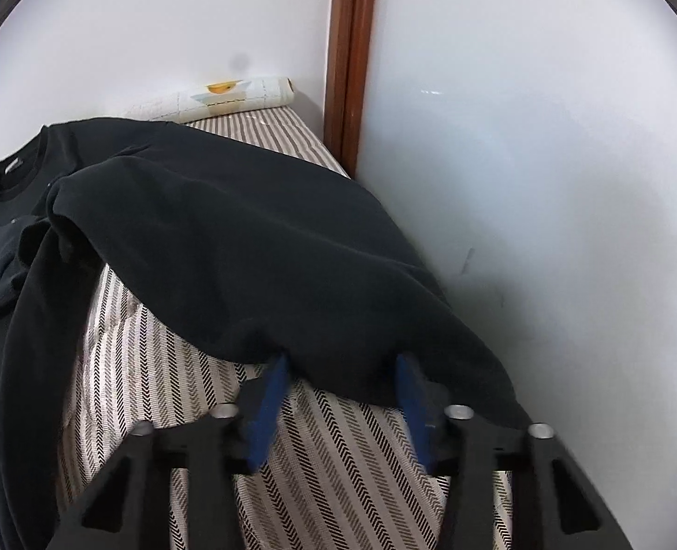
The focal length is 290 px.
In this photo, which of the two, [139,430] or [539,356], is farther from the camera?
[539,356]

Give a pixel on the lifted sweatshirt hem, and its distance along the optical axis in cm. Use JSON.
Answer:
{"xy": [336, 340], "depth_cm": 12.1}

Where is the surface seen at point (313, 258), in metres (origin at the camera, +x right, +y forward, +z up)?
(-0.011, 0.133, 0.008)

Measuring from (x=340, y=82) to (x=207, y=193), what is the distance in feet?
1.173

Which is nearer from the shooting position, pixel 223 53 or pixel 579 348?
pixel 579 348

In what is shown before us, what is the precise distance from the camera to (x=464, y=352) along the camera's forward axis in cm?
12.4

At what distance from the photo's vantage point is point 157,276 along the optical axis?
0.128 meters

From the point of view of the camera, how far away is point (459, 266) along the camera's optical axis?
298 millimetres

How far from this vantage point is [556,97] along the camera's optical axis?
0.448 ft

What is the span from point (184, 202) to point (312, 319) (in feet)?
0.320

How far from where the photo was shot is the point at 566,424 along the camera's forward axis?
170mm

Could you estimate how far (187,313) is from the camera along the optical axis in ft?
0.410

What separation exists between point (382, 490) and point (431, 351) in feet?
0.215

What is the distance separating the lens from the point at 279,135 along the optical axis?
272 millimetres

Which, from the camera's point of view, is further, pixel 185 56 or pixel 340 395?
pixel 185 56

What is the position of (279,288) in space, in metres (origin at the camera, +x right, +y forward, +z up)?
(-0.027, 0.129, -0.006)

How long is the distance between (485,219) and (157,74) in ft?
1.533

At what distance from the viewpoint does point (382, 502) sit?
83 millimetres
